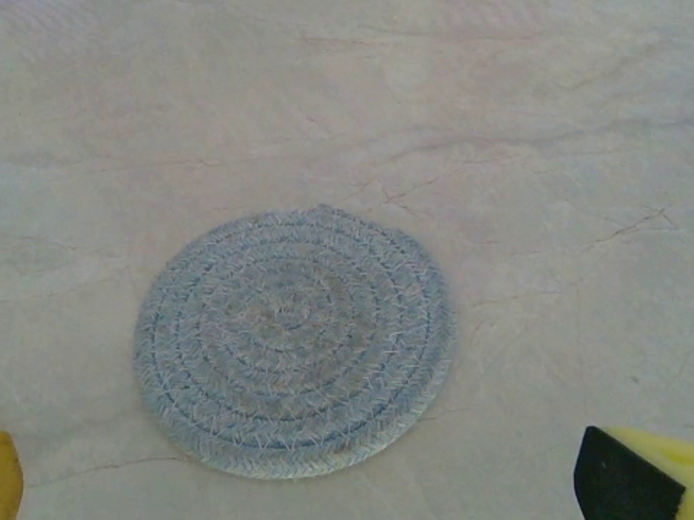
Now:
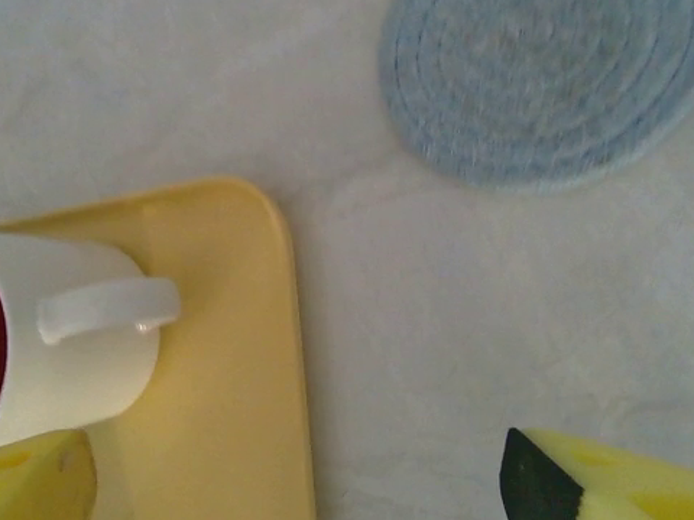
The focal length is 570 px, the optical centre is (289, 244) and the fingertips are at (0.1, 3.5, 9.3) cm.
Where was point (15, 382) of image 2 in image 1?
out of view
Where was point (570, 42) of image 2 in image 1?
[323, 327]
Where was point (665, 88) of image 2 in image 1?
[405, 383]
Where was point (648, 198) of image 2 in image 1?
[389, 499]
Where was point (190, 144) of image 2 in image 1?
out of view
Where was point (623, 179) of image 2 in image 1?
[364, 473]
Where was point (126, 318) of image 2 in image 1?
out of view
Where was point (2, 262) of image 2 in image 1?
out of view
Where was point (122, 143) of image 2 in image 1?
out of view
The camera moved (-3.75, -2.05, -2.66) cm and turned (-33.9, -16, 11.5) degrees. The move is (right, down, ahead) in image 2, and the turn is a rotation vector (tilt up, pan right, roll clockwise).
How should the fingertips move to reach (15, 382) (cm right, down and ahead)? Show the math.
Same point in image 1: out of view, so can't triangulate
Depth by eye ≈ 18.3 cm
Right of the camera = (x − centre x) × depth ÷ focal length = (15 − 289) × 18.3 ÷ 570 = -8.8 cm
Down from the camera = (y − centre y) × depth ÷ focal length = (382 − 244) × 18.3 ÷ 570 = 4.4 cm
Offset = (right, down, depth) − fingertips = (-8.8, 4.4, 18.3) − (0.1, 3.5, 9.3) = (-8.9, 0.9, 9.0) cm
Between the fingers? no
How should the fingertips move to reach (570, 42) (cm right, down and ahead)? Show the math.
Same point in image 1: (323, 327)
Lens distortion: small
With the camera's turn undone = (323, 327) rotated by (33.9, 16, -11.5) degrees = (487, -65)
Shift in y = -65 − 42 = -107 px
Pixels from centre = -65 − 244 = -309 px
Depth = (focal length × move down − pixels from centre × move ahead) ÷ shift = (570 × (-2.05) − (-309) × (-2.66)) ÷ (-107) = (-1168.5 − 821.94) ÷ (-107) = -1990.44 ÷ (-107) = 18.6 cm
Right of the camera ≈ 9.3 cm
Down from the camera ≈ -6.7 cm
Offset = (right, down, depth) − fingertips = (9.3, -6.7, 18.6) − (0.1, 3.5, 9.3) = (9.2, -10.2, 9.3) cm
Between the fingers? no
